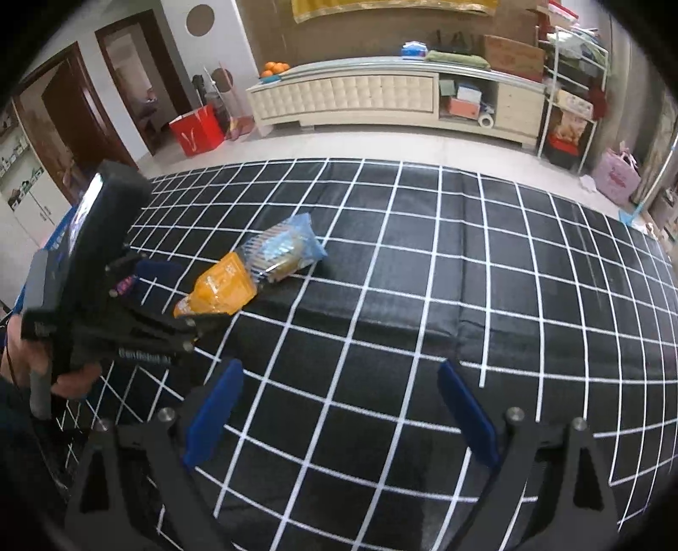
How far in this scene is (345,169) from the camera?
1.040 feet

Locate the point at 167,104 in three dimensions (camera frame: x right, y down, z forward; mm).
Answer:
(-2529, -2687, 2417)

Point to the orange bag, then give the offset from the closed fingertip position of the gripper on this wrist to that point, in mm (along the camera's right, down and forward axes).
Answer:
(220,290), offset (-115, -34, 100)

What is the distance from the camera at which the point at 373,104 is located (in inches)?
46.01

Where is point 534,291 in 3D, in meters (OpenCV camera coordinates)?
(0.170, 0.003, 0.181)

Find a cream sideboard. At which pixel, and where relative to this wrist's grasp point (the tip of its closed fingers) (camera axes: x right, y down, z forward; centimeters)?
(382, 98), offset (22.6, -106.9, 99.4)

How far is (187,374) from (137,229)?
0.34 metres

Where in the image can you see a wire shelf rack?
[572,98]

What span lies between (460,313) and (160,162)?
9.419 feet

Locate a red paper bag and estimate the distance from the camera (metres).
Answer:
(197, 131), 1.479 metres

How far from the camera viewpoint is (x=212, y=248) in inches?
10.94

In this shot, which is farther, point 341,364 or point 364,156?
point 364,156

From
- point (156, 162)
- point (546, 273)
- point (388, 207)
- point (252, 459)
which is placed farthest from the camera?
point (156, 162)

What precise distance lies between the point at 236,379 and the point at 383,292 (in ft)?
0.45

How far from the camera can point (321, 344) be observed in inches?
7.56

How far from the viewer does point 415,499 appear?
119mm

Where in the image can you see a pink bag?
(614,178)

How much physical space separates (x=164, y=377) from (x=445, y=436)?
242mm

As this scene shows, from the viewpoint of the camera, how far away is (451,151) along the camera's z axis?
107.8 centimetres

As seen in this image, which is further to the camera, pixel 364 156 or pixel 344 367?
pixel 364 156

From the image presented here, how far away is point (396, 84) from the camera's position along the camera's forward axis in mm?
1025

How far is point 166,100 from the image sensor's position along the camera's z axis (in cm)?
236.4
